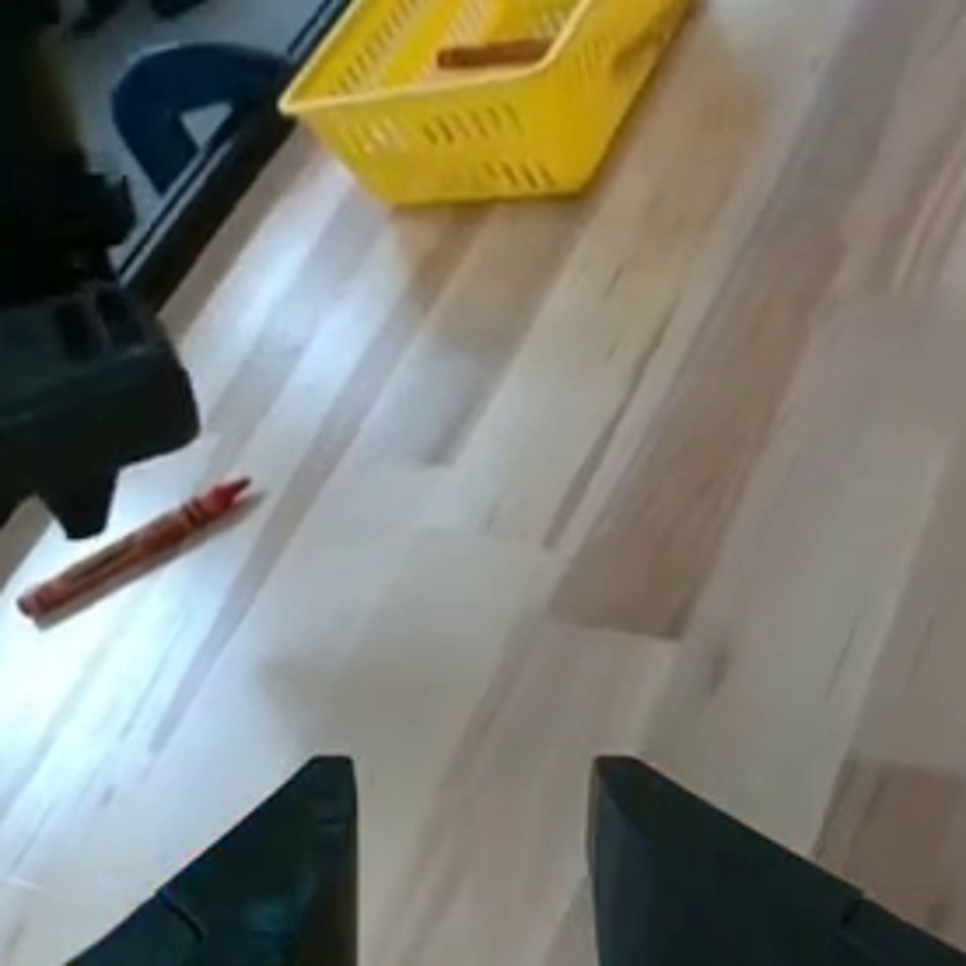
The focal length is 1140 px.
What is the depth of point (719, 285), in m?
0.336
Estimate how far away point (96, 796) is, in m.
0.329
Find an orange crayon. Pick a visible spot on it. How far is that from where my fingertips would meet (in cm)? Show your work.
Where the fingertips would meet: pixel (487, 816), depth ≈ 11.0 cm
Orange crayon: pixel (201, 516), depth ≈ 37.8 cm
Ahead = object depth - fingertip depth = 37.8 - 11.0 = 26.8 cm
Right of the fingertips ≈ -7.0 cm
Down from the fingertips ≈ -5.3 cm
Distance = sqrt(ahead^2 + right^2 + down^2) = sqrt(26.8^2 + (-7.0)^2 + (-5.3)^2) = 28.2 cm
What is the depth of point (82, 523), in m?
0.316
